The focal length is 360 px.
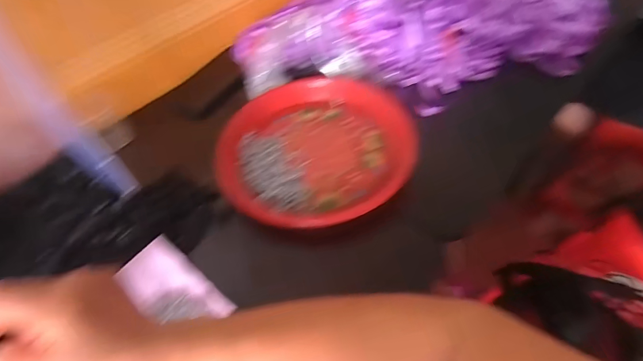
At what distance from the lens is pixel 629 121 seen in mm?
825

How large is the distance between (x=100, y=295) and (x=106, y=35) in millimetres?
473

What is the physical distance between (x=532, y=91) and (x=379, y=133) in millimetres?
746

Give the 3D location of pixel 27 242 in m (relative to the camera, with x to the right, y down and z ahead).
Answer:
(-0.321, 0.068, 0.390)

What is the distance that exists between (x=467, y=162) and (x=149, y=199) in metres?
1.003

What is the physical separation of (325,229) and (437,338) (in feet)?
0.576

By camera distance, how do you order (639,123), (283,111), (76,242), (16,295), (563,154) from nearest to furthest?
(16,295)
(76,242)
(283,111)
(639,123)
(563,154)

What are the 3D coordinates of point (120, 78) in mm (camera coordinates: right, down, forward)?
(-298, -151, 528)

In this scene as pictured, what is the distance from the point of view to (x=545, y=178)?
1043mm

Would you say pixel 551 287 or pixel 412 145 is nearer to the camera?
pixel 412 145

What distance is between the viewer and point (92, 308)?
22.7cm

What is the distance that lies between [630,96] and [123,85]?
3.352 ft

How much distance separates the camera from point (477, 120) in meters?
1.107

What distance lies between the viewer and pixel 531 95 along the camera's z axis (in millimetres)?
985

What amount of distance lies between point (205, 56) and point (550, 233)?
1.054 meters

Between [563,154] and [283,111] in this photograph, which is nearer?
[283,111]

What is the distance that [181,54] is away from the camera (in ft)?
1.929

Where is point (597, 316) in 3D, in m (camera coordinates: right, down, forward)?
(0.406, 0.200, 0.525)

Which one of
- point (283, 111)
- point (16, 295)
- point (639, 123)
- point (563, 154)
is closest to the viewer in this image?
point (16, 295)

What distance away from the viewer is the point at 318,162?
1.486ft

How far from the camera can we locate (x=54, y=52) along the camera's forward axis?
496 mm

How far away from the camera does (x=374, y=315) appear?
0.273 m
